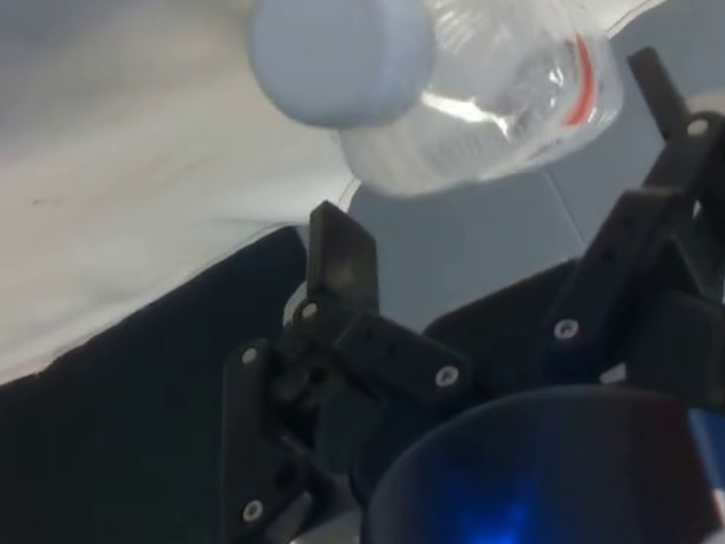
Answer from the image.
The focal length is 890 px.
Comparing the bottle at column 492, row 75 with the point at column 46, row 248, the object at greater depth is the point at column 46, row 248.
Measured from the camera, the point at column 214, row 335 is ninety-one centimetres away.
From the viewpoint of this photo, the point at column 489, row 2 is twenty centimetres away.
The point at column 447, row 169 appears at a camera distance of twenty-two centimetres.
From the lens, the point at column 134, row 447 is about ninety centimetres away.
